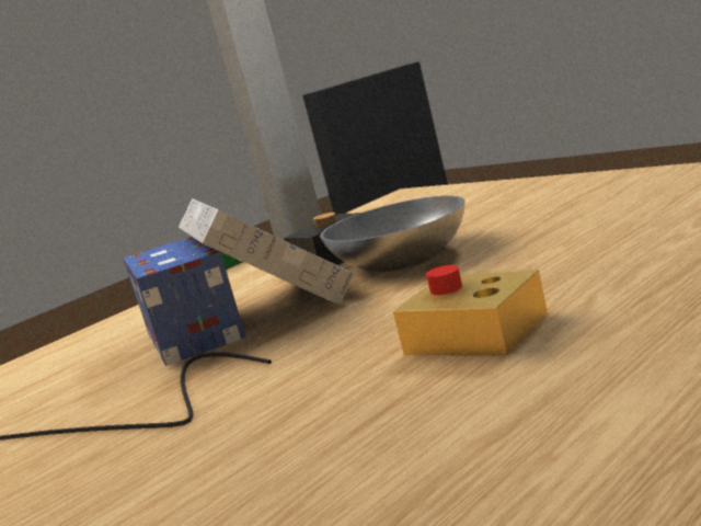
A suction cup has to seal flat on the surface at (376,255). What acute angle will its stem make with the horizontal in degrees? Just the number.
34
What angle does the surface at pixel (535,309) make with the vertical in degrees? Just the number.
0
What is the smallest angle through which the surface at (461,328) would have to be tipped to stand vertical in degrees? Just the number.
0
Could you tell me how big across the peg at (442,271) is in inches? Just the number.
1.0
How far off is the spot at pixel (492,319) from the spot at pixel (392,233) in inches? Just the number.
9.6
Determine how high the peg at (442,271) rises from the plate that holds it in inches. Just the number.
0.6
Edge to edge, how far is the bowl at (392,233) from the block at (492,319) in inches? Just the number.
5.4
